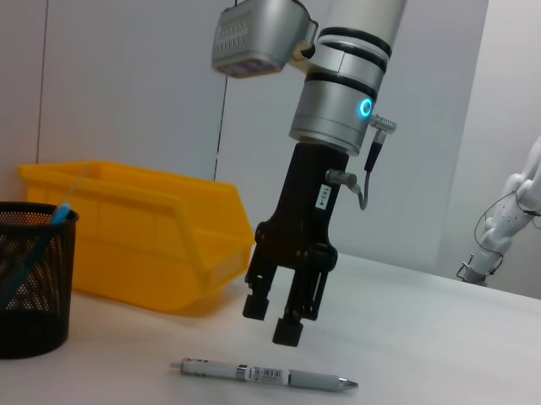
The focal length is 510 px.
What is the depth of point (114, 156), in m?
0.685
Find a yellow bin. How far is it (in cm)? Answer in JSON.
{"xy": [144, 229], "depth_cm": 49.4}
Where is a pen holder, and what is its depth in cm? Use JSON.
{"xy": [30, 279], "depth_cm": 38.5}
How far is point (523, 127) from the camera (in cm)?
233.4
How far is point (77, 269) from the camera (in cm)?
53.0
